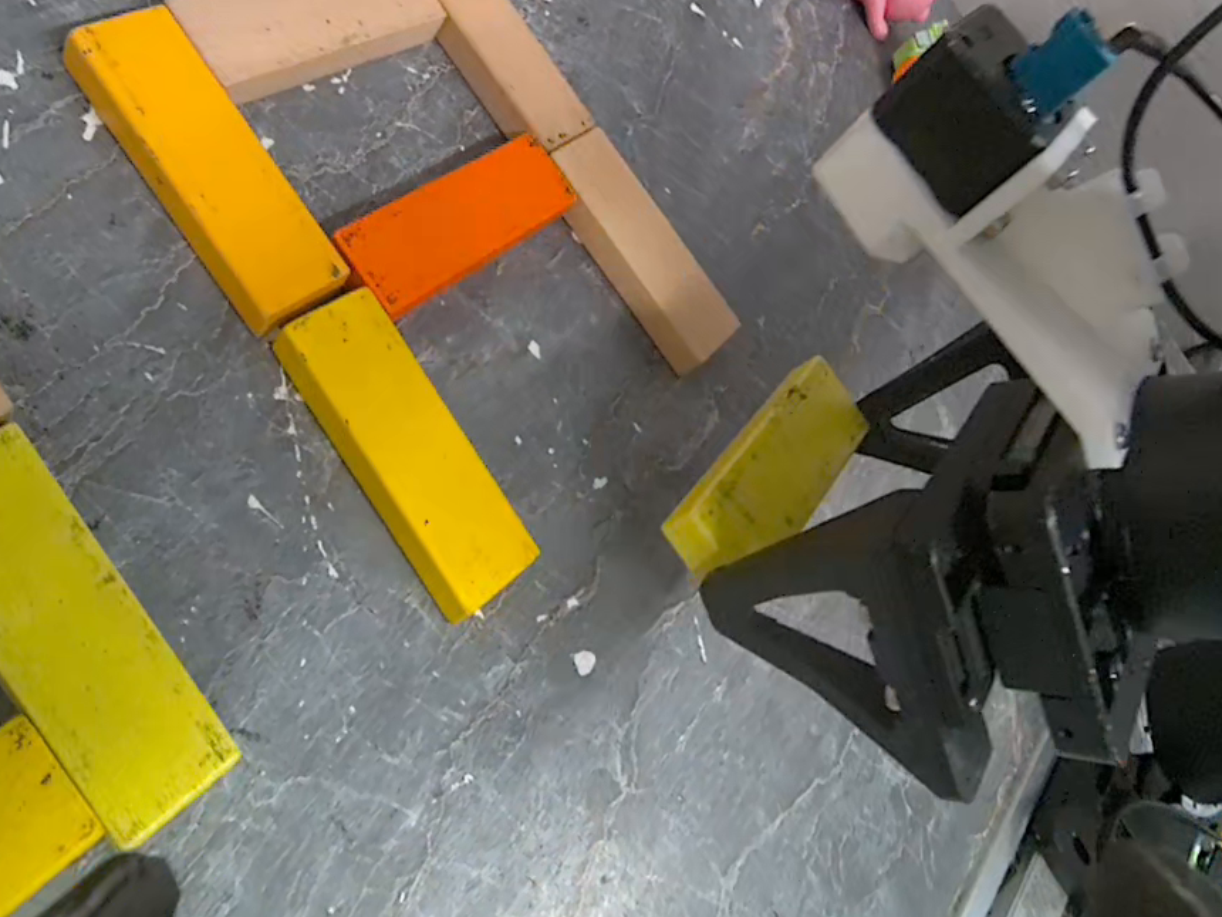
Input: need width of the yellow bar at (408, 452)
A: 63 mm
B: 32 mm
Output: B
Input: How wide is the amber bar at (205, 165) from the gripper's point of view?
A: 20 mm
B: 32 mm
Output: B
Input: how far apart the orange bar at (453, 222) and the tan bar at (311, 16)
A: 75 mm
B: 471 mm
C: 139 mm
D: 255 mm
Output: A
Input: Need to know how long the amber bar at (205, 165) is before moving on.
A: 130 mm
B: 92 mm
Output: B
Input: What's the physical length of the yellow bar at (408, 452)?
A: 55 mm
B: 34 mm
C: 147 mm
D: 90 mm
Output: D
